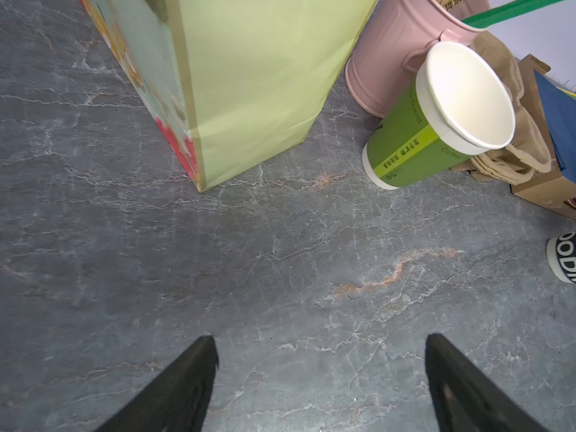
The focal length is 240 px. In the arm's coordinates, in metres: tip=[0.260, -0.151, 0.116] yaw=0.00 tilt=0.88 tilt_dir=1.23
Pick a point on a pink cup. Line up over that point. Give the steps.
Pink cup: at (411, 24)
Spot straight below the gripper: (261, 331)
Gap right in the picture ≈ 0.092 m
Gap up in the picture ≈ 0.228 m
Picture right, in the arm's axes = (cos(yaw), sin(yaw)) = (cos(0.00), sin(0.00)) = (1.000, 0.000)
Picture up, in the arm's axes = (-sin(yaw), cos(yaw)) = (0.000, 1.000)
Move = gap right · picture right + gap up · picture up = 0.092 · (1.000, 0.000) + 0.228 · (0.000, 1.000) = (0.092, 0.228) m
New position = tip + move = (0.260, -0.151) + (0.092, 0.228) = (0.352, 0.077) m
Length of the move = √(0.092² + 0.228²) = 0.246 m
Lined up already (within 0.02 m)? 0.246 ≥ 0.02, so no
